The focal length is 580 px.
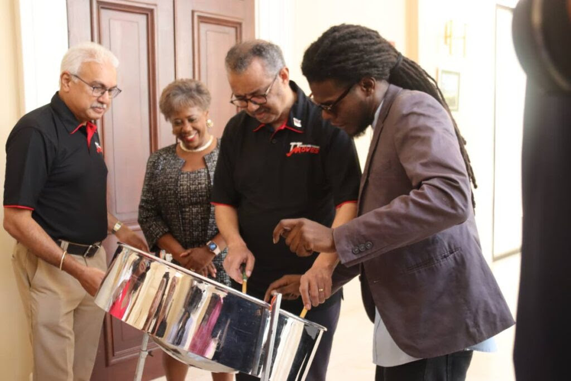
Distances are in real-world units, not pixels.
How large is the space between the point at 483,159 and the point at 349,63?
376 cm

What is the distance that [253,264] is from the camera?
5.32ft

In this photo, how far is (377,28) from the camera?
12.3 feet

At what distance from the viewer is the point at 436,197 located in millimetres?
1021

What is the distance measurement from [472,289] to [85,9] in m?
1.95

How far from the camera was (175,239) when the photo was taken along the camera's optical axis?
2.17m

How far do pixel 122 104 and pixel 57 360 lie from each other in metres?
1.12

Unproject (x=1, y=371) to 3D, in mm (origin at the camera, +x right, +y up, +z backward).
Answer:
(-1102, -704, -2242)

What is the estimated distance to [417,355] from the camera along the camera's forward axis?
1.14m

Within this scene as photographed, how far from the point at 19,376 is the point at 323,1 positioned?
2.49 m

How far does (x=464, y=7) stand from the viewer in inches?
172

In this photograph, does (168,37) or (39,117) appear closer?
(39,117)

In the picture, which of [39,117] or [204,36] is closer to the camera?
[39,117]

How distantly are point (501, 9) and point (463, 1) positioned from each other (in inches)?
23.6

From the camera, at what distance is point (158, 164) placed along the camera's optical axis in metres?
2.21

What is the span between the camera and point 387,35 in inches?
150

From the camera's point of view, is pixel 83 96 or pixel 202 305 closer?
pixel 202 305

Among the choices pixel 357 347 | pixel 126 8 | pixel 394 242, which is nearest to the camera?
pixel 394 242

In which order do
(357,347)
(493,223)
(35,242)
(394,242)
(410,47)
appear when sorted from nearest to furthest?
(394,242) → (35,242) → (357,347) → (410,47) → (493,223)

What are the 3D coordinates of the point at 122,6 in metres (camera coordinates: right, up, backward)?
(-0.70, 0.79, -2.48)

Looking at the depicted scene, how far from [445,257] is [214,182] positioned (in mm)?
862

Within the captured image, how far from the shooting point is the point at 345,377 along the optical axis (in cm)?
279

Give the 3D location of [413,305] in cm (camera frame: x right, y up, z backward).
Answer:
(26, -23, -115)
